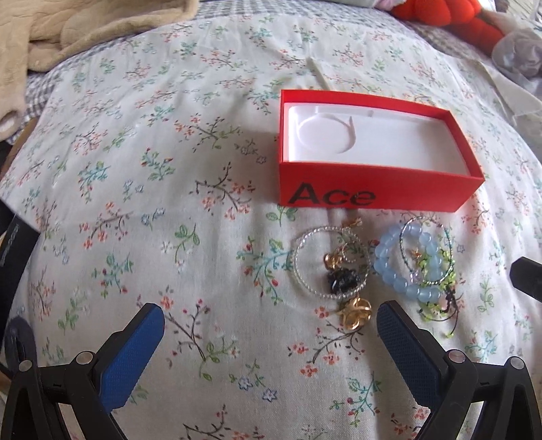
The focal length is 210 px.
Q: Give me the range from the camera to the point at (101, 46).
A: Estimated at 356 millimetres.
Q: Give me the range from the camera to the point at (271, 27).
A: Estimated at 342 millimetres.
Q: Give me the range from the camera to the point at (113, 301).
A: Estimated at 170 millimetres.
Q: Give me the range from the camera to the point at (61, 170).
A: Estimated at 234 millimetres.
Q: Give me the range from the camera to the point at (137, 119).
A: Estimated at 265 millimetres.
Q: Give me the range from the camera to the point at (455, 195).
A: Estimated at 178 millimetres.
